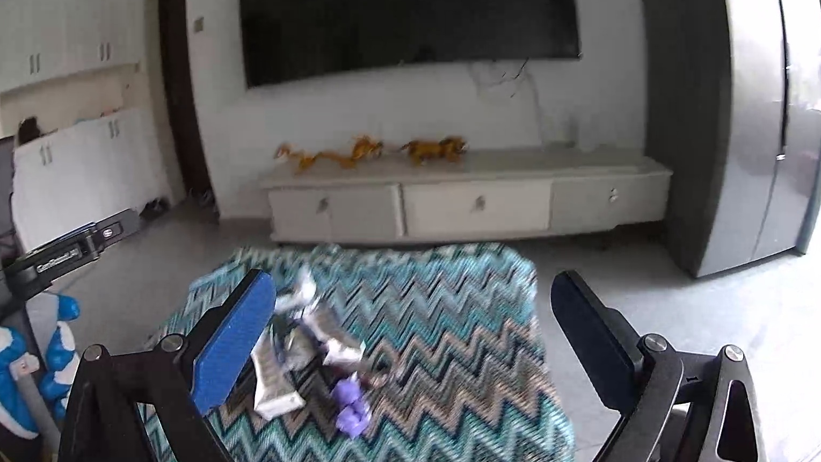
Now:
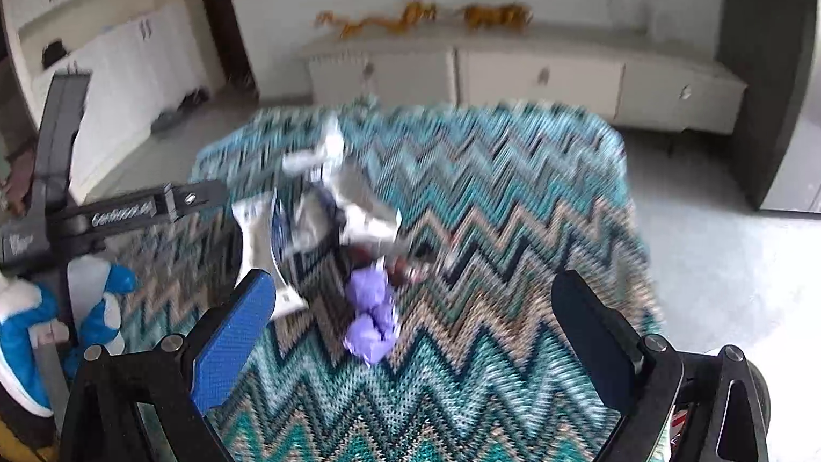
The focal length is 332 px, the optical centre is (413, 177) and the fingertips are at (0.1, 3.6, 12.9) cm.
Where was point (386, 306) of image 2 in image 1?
[360, 401]
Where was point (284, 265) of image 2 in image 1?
[284, 377]
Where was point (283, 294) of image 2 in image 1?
[288, 398]
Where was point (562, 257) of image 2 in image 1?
[478, 363]
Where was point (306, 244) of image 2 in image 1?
[298, 364]
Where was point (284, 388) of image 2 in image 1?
[296, 457]
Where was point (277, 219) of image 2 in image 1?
[274, 347]
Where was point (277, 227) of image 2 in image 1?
[276, 352]
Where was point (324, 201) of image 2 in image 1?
[308, 335]
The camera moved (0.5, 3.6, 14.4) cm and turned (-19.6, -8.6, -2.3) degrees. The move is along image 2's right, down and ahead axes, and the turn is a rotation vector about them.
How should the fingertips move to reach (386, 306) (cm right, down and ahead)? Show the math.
In image 1: (360, 401)
Lens distortion: too large to triangulate
Depth by eye ≈ 21.6 cm
Right of the camera ≈ -1.8 cm
Down from the camera ≈ 8.8 cm
From the fingertips = (right, down, depth) - fingertips = (-1.8, 8.8, 21.6) - (0.1, 3.6, 12.9) = (-1.9, 5.2, 8.7) cm
Between the fingers? no
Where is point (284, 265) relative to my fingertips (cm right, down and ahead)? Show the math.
In image 1: (284, 377)
Lens distortion: too large to triangulate
Depth by eye ≈ 28.6 cm
Right of the camera ≈ -12.0 cm
Down from the camera ≈ 8.2 cm
From the fingertips = (right, down, depth) - fingertips = (-12.0, 8.2, 28.6) - (0.1, 3.6, 12.9) = (-12.1, 4.6, 15.7) cm
Between the fingers? no
